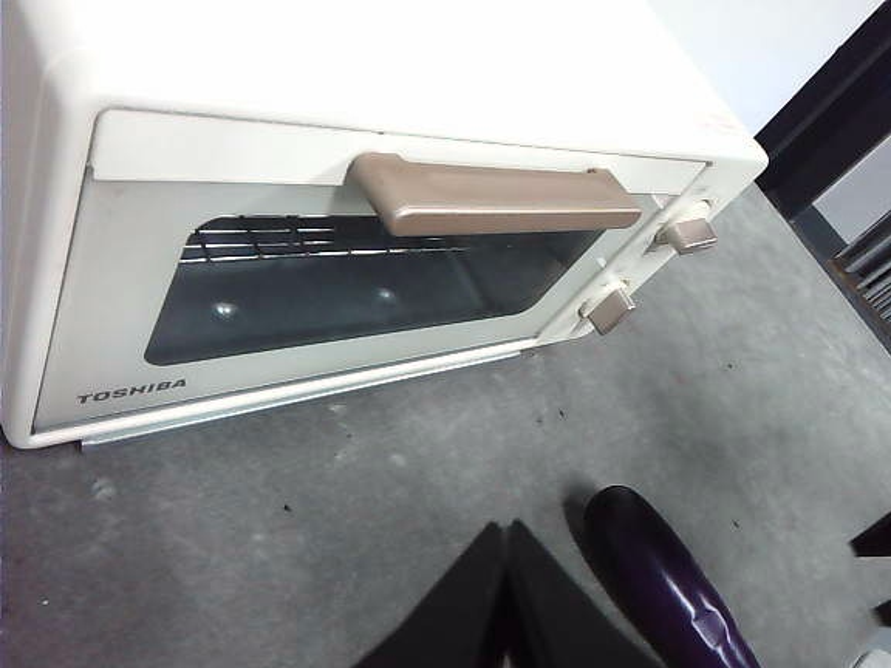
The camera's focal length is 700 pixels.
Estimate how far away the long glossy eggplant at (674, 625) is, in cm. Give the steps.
True span ≈ 4.9 cm
Opposite edges: (650, 642), (717, 595)
Span in the image = √((717 − 650)² + (642 − 595)²) = 82 px
Depth = focal length × true span ÷ span in the image = 700 × 4.9 ÷ 82 = 41.8 cm
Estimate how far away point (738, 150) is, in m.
0.38
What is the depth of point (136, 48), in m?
0.17
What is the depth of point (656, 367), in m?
0.61
